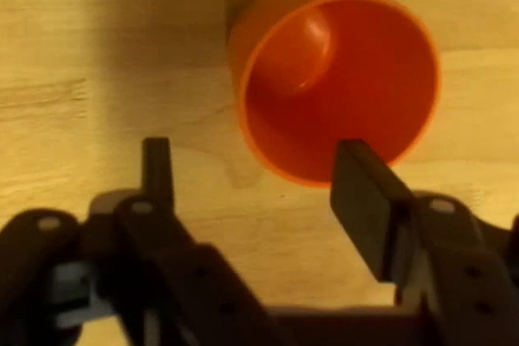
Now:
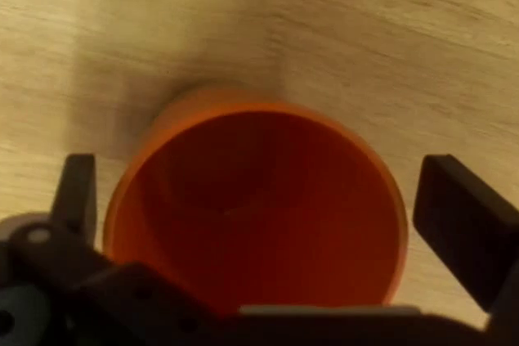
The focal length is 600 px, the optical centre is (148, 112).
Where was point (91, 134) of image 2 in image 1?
[185, 52]
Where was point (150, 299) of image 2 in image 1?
on the gripper
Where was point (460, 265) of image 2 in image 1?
on the gripper
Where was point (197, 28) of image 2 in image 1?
out of view
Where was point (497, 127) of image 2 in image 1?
out of view
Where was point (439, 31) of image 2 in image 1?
out of view
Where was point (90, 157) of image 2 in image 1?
on the gripper
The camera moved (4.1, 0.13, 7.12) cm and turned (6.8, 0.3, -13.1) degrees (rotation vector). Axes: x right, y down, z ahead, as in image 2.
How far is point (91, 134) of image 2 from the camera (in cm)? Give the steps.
Match in image 1: (185, 52)
Lens distortion: small
Corrected for the turn = (185, 52) rotated by (-6.8, -0.3, 13.1) degrees = (186, 132)
Disparity in x = 186 − 91 = 95 px
Pixels from centre = 186 − 148 = 38 px
Depth = (focal length × move right − pixels from centre × move ahead) ÷ disparity = (600 × 4.1 − 38 × 7.12) ÷ 95 = (2460 − 270.56) ÷ 95 = 2189.44 ÷ 95 = 23.0 cm
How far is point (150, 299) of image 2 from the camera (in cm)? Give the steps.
Match in image 1: it moves with the camera, so can't triangulate
Estimated depth ≈ 8.9 cm
